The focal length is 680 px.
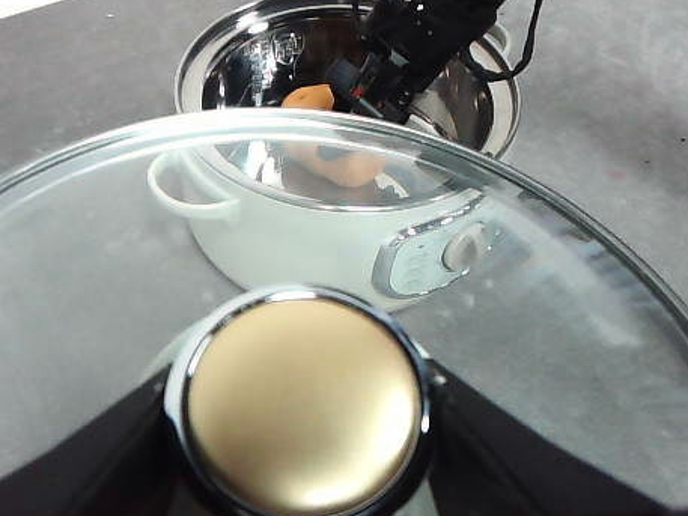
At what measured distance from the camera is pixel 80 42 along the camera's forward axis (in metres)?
0.702

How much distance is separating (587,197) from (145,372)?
0.498m

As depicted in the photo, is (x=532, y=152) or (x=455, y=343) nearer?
(x=455, y=343)

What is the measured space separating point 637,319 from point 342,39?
0.418 meters

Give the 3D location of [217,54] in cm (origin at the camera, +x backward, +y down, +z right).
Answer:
(-49.2, -14.9, -9.2)

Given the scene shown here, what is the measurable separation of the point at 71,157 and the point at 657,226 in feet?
1.700

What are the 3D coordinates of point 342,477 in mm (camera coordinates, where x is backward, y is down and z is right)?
(-98, 31, 0)

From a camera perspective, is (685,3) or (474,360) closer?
(474,360)

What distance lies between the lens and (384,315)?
116 millimetres

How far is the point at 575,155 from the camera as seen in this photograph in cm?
63.6

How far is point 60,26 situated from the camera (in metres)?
0.720

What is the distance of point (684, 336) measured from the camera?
181 millimetres

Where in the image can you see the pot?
(258,223)

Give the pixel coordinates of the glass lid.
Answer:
(33, 277)

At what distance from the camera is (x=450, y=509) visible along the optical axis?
109 mm

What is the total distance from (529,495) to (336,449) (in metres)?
0.028

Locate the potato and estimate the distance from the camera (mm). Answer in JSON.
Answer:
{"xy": [312, 97], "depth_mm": 459}

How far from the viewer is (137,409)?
105 mm

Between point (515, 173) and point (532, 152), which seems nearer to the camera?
point (515, 173)

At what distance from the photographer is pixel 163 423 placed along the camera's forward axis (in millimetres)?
107
